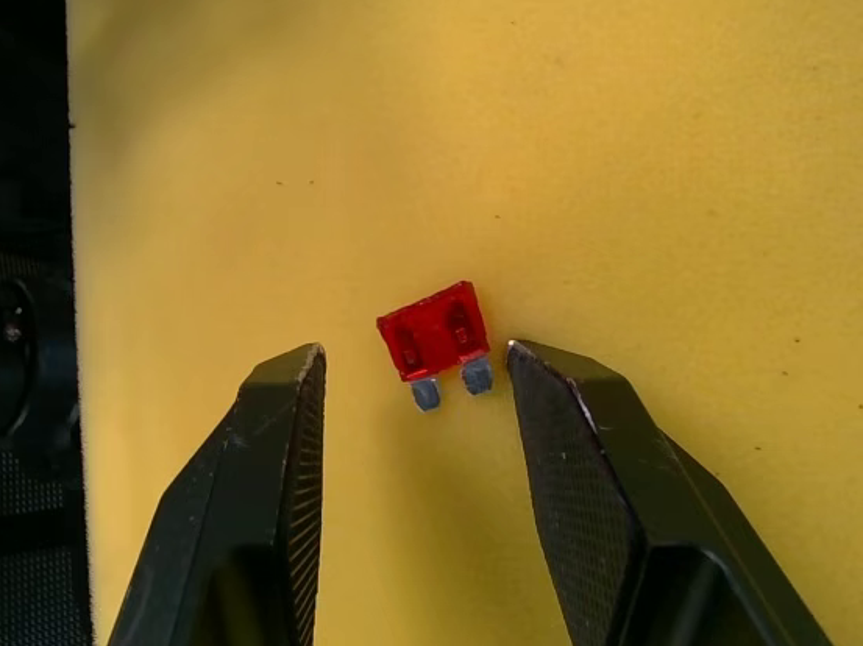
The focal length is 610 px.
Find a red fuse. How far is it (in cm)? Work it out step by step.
Pixel: (434, 334)
Opposite edges: (398, 369), (483, 331)
Size in the image = √((483 - 398)² + (369 - 331)²) = 93 px
Physical size ≈ 1.7 cm
Distance = focal length · physical size / size in the image = 610 · 1.7 / 93 = 11.2 cm
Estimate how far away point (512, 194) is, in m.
0.111
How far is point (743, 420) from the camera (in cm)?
8.6
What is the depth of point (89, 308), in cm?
19.3
